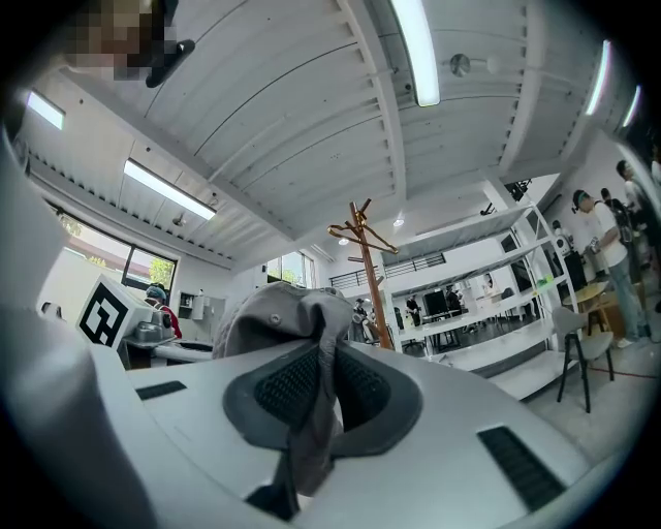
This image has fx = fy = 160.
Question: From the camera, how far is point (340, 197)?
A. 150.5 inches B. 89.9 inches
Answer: B. 89.9 inches

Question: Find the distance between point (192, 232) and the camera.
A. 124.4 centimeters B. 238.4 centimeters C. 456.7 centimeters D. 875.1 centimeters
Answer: B. 238.4 centimeters

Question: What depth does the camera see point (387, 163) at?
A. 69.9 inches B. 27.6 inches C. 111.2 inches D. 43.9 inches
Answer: A. 69.9 inches

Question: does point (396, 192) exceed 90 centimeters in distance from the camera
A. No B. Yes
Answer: B. Yes

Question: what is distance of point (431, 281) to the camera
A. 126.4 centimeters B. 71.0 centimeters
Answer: A. 126.4 centimeters

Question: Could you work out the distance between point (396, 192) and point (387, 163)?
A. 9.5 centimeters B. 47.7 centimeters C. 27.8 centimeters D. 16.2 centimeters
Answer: B. 47.7 centimeters

